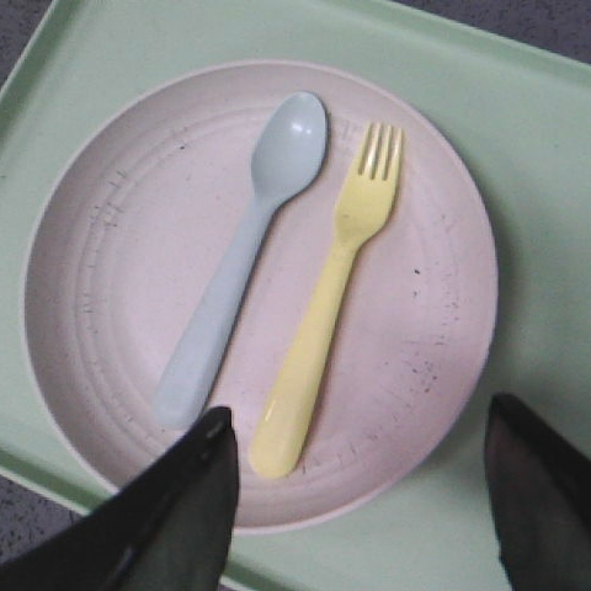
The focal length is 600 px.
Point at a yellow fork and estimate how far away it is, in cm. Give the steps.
Pixel: (366, 200)
Opposite edges: (264, 475), (392, 129)
Size in the image = √((392 − 264)² + (475 − 129)²) = 369 px
Real size ≈ 15.9 cm
Depth = focal length × real size ÷ size in the image = 600 × 15.9 ÷ 369 = 25.9 cm
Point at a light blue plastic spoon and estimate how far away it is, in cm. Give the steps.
Pixel: (289, 150)
Opposite edges: (158, 422), (316, 98)
Size in the image = √((316 − 158)² + (422 − 98)²) = 360 px
Real size ≈ 15.8 cm
Depth = focal length × real size ÷ size in the image = 600 × 15.8 ÷ 360 = 26.3 cm
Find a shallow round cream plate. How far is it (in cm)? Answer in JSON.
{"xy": [142, 214], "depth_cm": 28.2}
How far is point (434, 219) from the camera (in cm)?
27.2
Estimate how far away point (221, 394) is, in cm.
26.3
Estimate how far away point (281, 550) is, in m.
0.251
